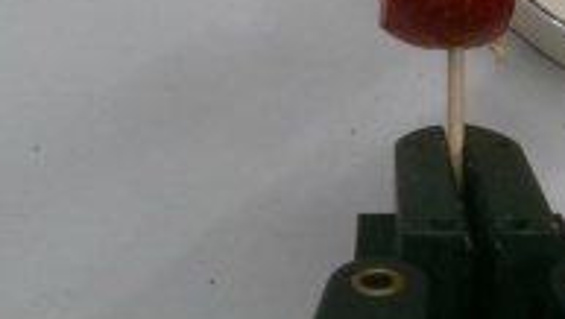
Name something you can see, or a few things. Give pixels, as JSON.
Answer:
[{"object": "thin skewer", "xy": [455, 92]}]

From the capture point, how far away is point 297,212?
0.135 meters

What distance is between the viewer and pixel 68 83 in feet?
0.517

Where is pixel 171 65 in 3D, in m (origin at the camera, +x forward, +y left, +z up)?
(0.158, 0.026, 0.023)

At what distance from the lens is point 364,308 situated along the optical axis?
0.064 metres

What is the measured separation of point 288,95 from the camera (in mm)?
151

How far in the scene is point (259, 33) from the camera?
161mm

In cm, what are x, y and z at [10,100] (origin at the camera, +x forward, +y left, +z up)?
(15.6, 6.1, 1.4)

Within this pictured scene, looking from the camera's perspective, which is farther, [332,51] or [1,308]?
[332,51]

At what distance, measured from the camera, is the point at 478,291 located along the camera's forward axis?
0.249 feet

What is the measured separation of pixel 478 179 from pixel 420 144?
1.4cm

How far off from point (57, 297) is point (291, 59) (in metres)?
0.072

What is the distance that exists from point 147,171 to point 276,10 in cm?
5.3

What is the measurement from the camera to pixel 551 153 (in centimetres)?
13.7

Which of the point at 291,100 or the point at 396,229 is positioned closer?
the point at 396,229

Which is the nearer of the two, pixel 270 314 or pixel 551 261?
pixel 551 261

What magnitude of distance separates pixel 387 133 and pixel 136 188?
0.183 feet

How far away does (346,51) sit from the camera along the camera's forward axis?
15.6cm
